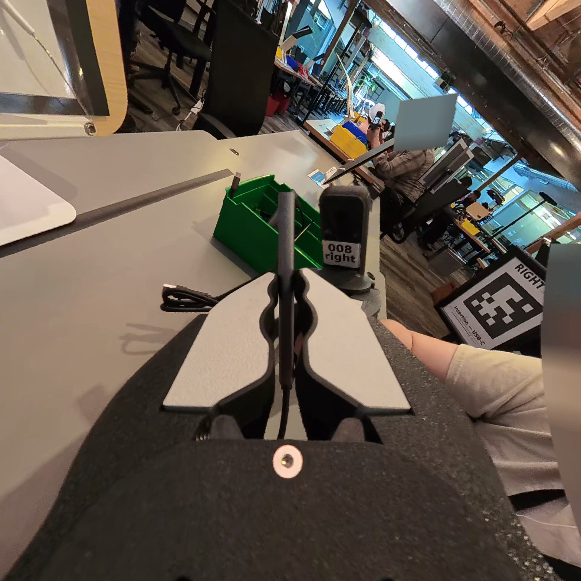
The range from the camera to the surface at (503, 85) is 4.38 m.
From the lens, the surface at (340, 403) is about 0.07 m away.
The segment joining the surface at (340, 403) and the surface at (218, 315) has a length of 0.05 m.
